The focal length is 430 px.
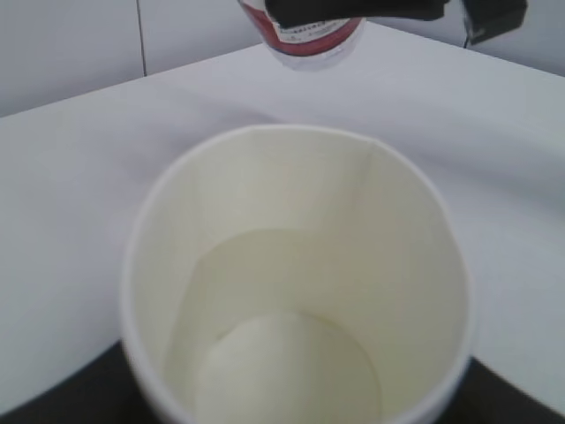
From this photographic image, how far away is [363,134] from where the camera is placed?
0.354 metres

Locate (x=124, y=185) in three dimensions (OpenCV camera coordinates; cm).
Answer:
(-9.7, -0.8, 26.9)

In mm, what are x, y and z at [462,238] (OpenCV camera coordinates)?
(106, 24, 259)

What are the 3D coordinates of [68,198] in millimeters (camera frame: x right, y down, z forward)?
(-124, 0, 254)

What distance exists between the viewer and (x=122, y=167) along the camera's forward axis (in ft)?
0.933

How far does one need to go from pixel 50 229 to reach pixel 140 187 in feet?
0.182

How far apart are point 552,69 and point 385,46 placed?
19.7cm

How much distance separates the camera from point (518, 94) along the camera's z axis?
1.491 feet

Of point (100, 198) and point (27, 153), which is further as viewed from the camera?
point (27, 153)

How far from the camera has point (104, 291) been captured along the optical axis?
20.2 centimetres

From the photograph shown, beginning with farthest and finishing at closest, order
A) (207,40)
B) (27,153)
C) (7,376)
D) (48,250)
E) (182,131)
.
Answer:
1. (207,40)
2. (182,131)
3. (27,153)
4. (48,250)
5. (7,376)

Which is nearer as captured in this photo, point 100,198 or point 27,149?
point 100,198

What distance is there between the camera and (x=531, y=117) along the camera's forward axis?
1.347 feet

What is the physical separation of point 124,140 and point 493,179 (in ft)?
0.876

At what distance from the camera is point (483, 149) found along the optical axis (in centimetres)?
35.1

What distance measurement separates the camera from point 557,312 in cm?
21.9

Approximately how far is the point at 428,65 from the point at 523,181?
0.231m

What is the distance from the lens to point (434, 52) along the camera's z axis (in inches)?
21.38

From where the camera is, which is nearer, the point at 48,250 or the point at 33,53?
the point at 48,250

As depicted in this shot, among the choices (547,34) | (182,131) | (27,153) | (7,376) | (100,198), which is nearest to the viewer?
(7,376)

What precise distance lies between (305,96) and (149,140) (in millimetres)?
158

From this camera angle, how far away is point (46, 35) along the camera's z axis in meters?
0.333

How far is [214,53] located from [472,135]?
28.0 cm
